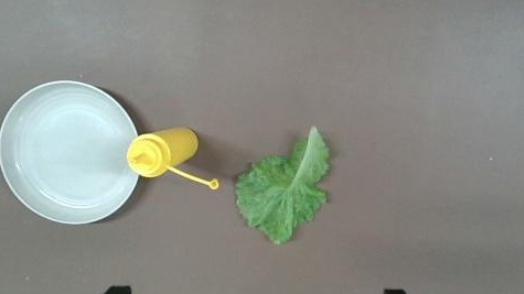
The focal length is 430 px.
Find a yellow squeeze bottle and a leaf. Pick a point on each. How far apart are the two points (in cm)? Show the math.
Yellow squeeze bottle: at (156, 152), depth ~ 44.9 cm
Leaf: at (278, 194), depth ~ 59.0 cm
Offset across the image ~ 13.9 cm
Depth offset = 59.0 - 44.9 = 14.1 cm
Straight-line distance = sqrt(offset across the image**2 + depth offset**2) = sqrt(13.9**2 + 14.1**2) = 19.8 cm
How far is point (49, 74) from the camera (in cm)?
59.3
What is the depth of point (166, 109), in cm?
59.6
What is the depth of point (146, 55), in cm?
58.7
